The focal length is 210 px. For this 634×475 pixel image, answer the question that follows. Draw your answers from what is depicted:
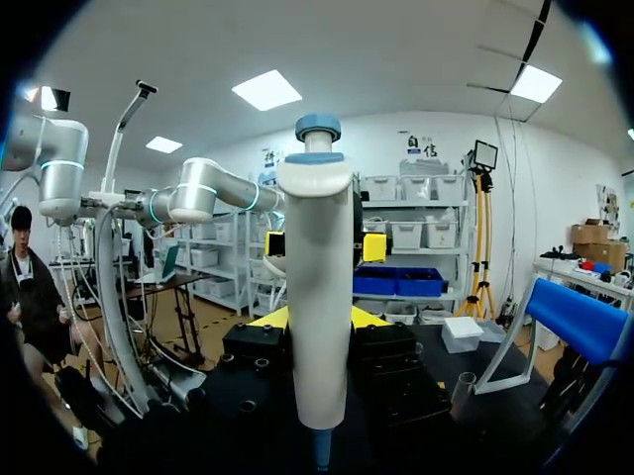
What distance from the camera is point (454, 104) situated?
1.794m

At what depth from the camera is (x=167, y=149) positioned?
2927 millimetres

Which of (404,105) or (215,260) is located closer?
(404,105)

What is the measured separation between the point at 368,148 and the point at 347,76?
0.947m

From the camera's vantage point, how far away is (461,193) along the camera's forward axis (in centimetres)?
153.8

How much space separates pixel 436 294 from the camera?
1.557m

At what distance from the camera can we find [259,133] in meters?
2.905

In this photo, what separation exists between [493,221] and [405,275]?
1.280 metres

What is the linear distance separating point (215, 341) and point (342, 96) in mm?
2966

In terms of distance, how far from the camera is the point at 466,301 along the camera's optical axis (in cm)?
139.9

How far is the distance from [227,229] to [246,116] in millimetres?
1541

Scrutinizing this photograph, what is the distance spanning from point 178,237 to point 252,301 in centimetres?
197.9

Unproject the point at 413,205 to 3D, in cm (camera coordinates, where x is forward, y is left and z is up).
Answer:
(171.0, -81.2, 23.0)

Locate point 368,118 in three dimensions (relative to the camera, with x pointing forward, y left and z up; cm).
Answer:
(237.0, -60.1, 146.0)

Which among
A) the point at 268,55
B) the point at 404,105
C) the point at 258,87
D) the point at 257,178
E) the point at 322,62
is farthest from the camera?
the point at 257,178

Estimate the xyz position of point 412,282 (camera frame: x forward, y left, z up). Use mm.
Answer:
(1630, -779, -437)

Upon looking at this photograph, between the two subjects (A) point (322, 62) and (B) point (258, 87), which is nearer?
(A) point (322, 62)

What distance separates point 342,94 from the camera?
1.988m

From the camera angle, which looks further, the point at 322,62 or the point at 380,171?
the point at 380,171

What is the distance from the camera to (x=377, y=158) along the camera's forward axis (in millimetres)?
2336

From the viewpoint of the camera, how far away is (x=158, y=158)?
3.330 m

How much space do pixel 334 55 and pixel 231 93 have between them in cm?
122.9

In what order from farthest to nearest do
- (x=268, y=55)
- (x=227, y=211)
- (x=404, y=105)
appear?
(x=227, y=211) → (x=404, y=105) → (x=268, y=55)
